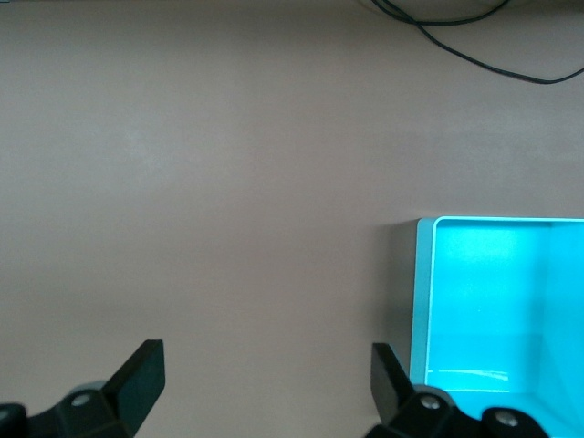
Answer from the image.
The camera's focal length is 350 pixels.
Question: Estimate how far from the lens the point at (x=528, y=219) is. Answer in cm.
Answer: About 47.9 cm.

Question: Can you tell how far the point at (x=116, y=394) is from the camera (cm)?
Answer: Maybe 11.2 cm.

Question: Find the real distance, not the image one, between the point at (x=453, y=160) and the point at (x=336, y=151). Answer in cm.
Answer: approx 19.2 cm

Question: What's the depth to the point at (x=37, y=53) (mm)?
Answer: Its depth is about 577 mm.

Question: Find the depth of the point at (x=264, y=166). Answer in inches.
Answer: Roughly 23.0 in.

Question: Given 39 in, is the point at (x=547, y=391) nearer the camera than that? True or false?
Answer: True.

